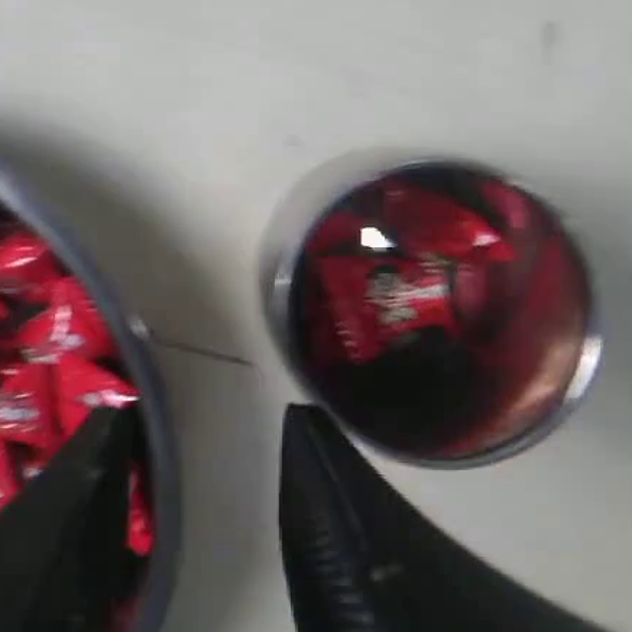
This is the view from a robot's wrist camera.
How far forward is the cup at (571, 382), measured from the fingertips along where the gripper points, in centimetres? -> 3.0 cm
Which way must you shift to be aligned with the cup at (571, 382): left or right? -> right
